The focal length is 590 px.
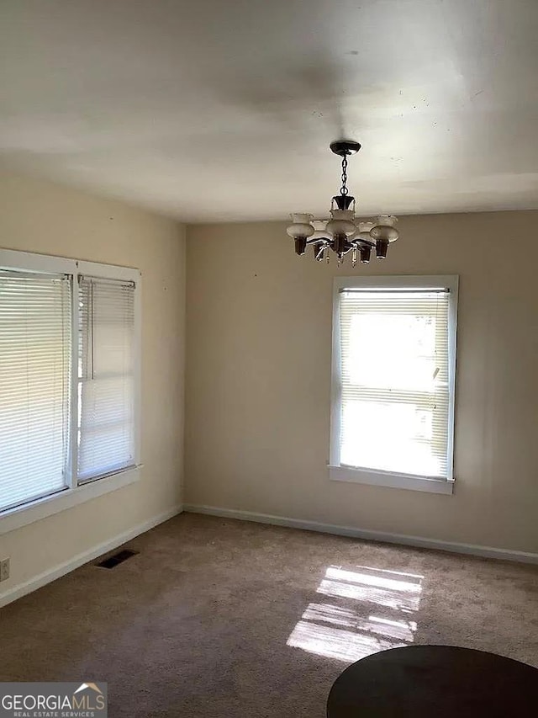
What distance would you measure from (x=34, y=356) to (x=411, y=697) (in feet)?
8.93

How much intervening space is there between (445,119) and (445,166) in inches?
28.2

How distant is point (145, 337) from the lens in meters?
4.68

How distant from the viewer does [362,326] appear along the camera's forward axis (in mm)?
4598

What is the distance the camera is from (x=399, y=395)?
451 cm

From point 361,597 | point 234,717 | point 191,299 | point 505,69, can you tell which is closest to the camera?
point 505,69

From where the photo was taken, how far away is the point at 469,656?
2.23 meters

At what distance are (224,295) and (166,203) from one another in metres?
1.09

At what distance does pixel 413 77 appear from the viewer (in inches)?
76.9

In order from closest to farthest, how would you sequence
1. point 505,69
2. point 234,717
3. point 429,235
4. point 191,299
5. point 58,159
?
point 505,69 → point 234,717 → point 58,159 → point 429,235 → point 191,299

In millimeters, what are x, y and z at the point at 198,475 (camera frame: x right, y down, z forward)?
(-621, 1027, 5266)

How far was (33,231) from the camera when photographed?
354cm

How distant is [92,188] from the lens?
3.77 m

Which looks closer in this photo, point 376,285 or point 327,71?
point 327,71

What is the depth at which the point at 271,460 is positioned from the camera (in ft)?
16.3

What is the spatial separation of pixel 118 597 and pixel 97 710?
3.46ft

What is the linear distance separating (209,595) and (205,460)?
5.57 ft

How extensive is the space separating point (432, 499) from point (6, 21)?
13.0 feet

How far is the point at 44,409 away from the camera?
12.0 ft

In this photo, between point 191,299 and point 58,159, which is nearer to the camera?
point 58,159

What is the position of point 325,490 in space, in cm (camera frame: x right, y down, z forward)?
(46, 106, 480)

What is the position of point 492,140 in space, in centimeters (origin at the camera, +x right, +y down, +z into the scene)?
(99, -96, 263)

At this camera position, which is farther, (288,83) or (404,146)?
(404,146)
